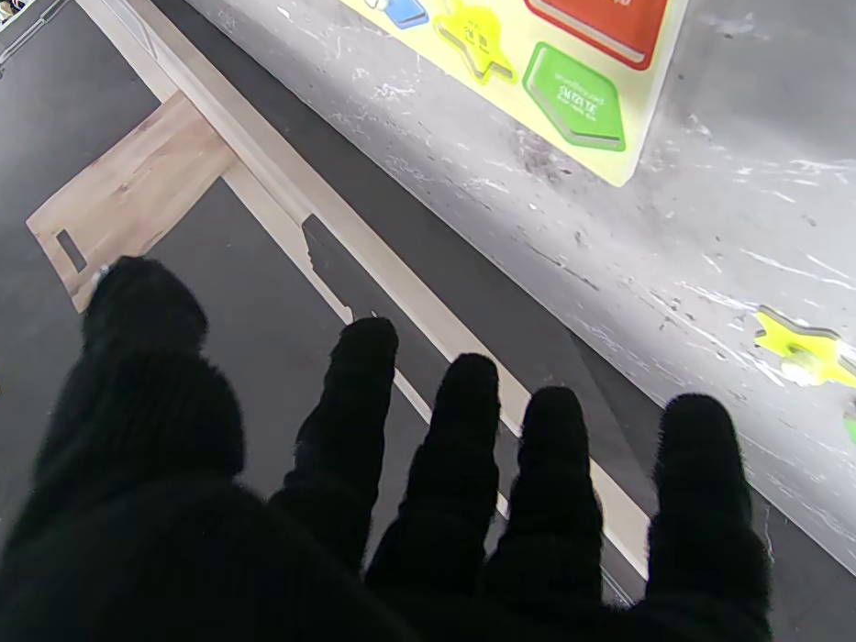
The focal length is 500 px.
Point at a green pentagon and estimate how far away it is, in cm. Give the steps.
Location: (575, 96)
Edge pixels: (525, 74), (624, 131)
Apparent size = sqrt((624 - 525)**2 + (131 - 74)**2) = 114 px
Physical size ~ 4.4 cm
Distance from the camera = focal length * physical size / apparent size = 500 * 4.4 / 114 = 19.3 cm
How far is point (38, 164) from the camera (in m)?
0.654
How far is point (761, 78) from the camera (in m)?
0.123
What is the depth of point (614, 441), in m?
0.443
